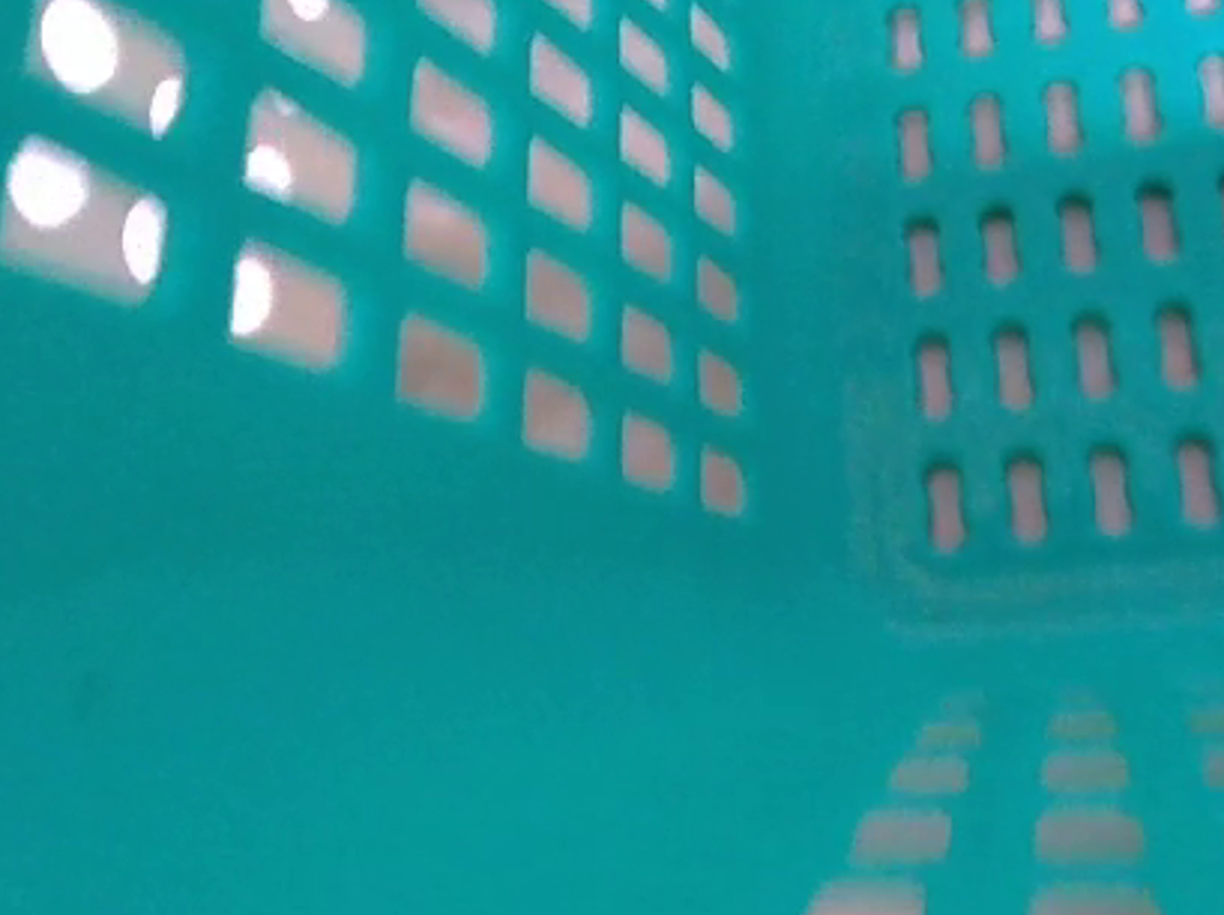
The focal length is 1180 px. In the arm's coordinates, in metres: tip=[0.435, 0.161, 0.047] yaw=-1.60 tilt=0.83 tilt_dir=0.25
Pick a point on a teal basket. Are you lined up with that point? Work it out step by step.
Teal basket: at (764, 390)
Going straight down, the gripper lands at: (867, 840)
Offset right in the picture ≈ -0.006 m
Offset up in the picture ≈ 0.048 m
Picture right, in the arm's axes = (cos(yaw), sin(yaw)) = (cos(-1.60), sin(-1.60)) = (-0.029, -1.000)
Picture up, in the arm's axes = (-sin(yaw), cos(yaw)) = (1.000, -0.029)
Move = offset right * picture right + offset up * picture up = -0.006 * (-0.029, -1.000) + 0.048 * (1.000, -0.029) = (0.048, 0.005) m
New position = tip + move = (0.435, 0.161) + (0.048, 0.005) = (0.483, 0.166) m
Length of the move = sqrt(0.048^2 + 0.005^2) = 0.048 m
Lined up (within 0.02 m)? 0.048 >= 0.02, so no
